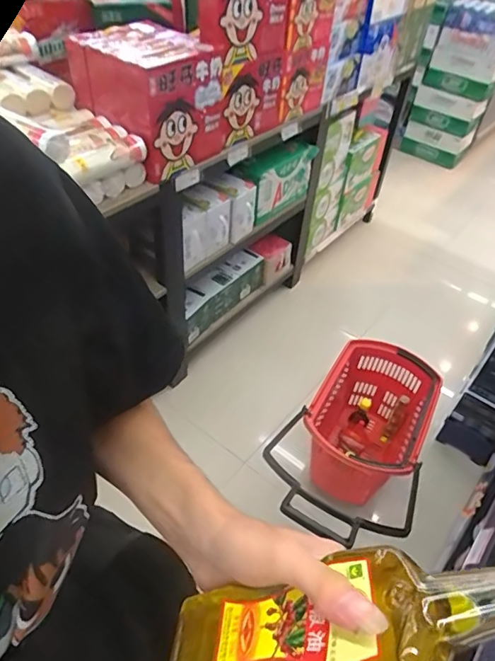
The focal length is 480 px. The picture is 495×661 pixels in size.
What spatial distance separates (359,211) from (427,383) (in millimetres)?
1036

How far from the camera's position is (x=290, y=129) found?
1.434m

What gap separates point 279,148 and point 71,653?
1.429m

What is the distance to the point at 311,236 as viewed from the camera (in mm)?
1916

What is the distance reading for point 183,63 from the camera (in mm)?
1050

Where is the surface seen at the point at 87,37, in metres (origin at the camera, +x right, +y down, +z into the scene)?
(-0.362, -0.661, 1.076)

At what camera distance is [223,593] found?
1.026ft

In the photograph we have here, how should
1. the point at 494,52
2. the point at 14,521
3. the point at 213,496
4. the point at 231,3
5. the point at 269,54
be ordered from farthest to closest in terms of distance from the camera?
the point at 494,52, the point at 269,54, the point at 231,3, the point at 213,496, the point at 14,521

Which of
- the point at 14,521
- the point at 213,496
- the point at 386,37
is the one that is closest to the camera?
the point at 14,521

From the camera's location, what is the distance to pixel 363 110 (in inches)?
70.35

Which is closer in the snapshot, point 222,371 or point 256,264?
point 256,264

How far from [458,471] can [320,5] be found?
1454 mm

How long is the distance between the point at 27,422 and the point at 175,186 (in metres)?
1.040

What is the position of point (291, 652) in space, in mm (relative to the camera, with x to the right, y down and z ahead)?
(23, 164, 243)

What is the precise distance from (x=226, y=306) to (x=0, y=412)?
150.1 cm

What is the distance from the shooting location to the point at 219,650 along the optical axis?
265 mm

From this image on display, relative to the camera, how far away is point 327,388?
1556mm

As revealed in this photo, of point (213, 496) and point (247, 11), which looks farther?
point (247, 11)

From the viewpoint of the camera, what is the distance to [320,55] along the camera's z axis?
1.369 metres

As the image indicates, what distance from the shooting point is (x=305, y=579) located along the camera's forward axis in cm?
25.5

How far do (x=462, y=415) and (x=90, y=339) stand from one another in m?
1.496

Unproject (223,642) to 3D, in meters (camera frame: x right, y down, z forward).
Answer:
(-0.013, 0.176, 0.269)

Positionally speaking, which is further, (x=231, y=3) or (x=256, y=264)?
(x=256, y=264)
